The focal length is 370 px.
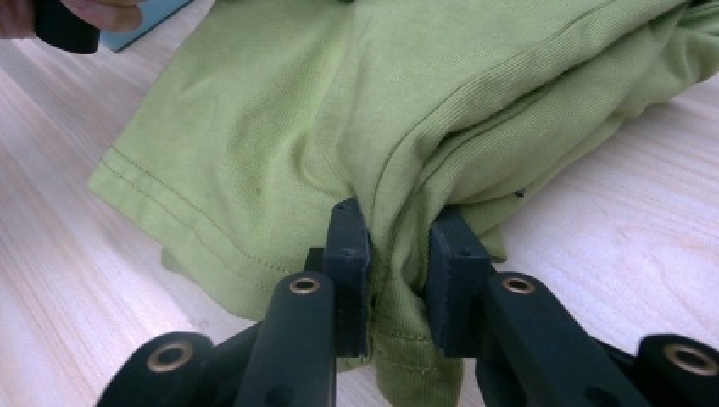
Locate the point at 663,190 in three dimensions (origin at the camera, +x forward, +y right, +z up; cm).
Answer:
(14.9, 12.4, 0.5)

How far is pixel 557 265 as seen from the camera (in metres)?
0.141

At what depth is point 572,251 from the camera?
14.2cm

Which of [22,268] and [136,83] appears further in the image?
[136,83]

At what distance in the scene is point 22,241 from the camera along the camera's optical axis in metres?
0.190

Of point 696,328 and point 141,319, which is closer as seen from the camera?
point 696,328

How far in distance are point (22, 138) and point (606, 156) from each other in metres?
0.330

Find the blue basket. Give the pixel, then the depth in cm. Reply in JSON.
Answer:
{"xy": [156, 17], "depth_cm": 26.9}

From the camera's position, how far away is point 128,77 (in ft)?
0.806

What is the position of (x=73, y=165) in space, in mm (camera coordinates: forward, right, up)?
(212, -165, 22)

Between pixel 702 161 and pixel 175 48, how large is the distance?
302 mm

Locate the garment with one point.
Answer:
[339, 94]

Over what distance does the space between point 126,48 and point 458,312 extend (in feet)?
0.976

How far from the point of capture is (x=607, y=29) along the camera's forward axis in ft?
0.263

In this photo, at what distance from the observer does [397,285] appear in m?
0.081

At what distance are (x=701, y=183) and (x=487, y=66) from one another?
12.8 centimetres

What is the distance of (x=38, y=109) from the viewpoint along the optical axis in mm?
245

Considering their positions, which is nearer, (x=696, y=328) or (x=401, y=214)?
(x=401, y=214)

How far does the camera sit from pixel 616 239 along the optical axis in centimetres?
14.2
